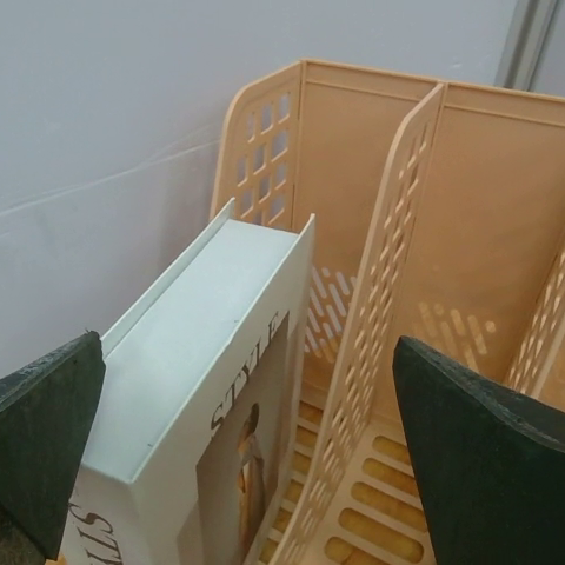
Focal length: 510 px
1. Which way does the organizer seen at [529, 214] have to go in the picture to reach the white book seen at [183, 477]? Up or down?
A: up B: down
B
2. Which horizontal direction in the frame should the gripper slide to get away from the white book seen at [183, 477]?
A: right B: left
A
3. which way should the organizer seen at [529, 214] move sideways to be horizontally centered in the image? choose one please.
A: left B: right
A
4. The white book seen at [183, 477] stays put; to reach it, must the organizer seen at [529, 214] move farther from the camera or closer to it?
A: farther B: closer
B
